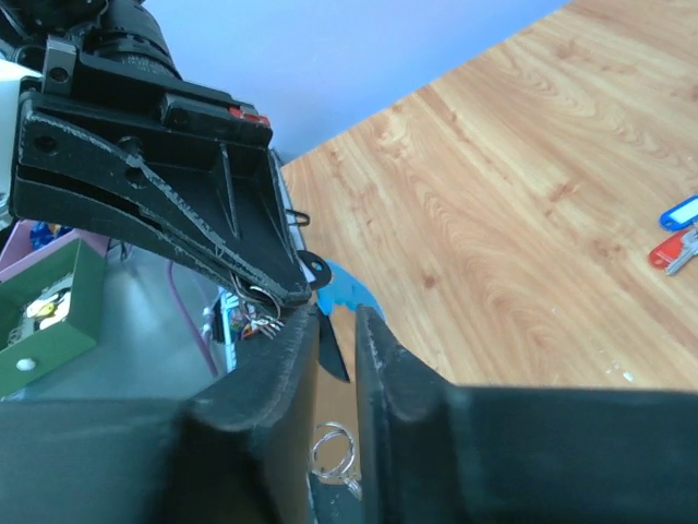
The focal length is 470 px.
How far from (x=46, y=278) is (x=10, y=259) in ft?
0.337

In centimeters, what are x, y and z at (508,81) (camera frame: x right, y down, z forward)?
(22.1, -24.9, 64.8)

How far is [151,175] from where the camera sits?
181 millimetres

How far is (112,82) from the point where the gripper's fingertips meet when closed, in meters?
0.129

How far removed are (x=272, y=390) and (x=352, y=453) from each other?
365 mm

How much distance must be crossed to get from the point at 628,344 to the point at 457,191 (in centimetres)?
25.4

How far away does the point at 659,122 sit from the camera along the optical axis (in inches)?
19.72

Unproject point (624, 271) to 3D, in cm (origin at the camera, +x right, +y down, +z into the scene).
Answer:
(24.4, 0.8, 41.9)

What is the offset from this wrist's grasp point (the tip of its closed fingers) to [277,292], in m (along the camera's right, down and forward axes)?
(-0.019, -0.005, 0.040)

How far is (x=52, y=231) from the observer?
2.693 feet

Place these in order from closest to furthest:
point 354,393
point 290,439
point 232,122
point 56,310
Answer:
point 290,439
point 232,122
point 354,393
point 56,310

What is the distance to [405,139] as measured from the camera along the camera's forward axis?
2.178 feet

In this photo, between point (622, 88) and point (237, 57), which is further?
point (237, 57)

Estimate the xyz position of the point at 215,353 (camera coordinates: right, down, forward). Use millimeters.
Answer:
(-161, 109, 558)

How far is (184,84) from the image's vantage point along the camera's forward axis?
0.672 feet

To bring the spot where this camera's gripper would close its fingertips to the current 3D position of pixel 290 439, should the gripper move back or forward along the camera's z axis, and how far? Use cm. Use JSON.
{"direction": "back", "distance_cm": 7.5}

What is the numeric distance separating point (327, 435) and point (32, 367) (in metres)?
0.476

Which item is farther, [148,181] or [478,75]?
[478,75]

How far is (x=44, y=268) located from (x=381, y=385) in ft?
2.805

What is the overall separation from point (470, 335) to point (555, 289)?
8.8 centimetres

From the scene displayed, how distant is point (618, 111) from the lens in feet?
1.749

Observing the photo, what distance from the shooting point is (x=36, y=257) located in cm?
75.2

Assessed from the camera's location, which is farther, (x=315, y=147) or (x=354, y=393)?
(x=315, y=147)

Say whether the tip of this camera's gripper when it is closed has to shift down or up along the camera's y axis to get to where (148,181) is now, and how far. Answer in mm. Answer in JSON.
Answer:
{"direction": "up", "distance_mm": 49}

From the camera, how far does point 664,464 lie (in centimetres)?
3.1

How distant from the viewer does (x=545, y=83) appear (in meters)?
0.613

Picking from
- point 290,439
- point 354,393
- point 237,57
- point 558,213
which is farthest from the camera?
point 237,57
